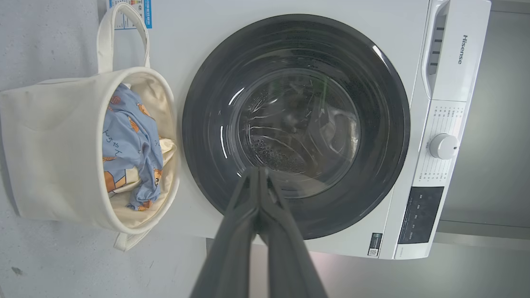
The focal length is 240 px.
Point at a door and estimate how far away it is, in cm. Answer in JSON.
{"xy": [295, 124], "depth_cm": 56.4}
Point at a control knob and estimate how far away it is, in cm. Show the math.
Position in the image: (443, 146)
Endpoints: (430, 142), (456, 150)
Size in pixels = √((456 - 430)² + (150 - 142)²) = 27 px
Real size ≈ 5.9 cm
Distance from the camera = focal length · real size / size in pixels = 240 · 5.9 / 27 = 52.4 cm
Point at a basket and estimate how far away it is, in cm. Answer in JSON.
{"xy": [50, 144], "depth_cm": 33.0}
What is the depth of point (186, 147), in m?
0.533
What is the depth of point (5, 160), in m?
0.348
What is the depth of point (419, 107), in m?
0.497
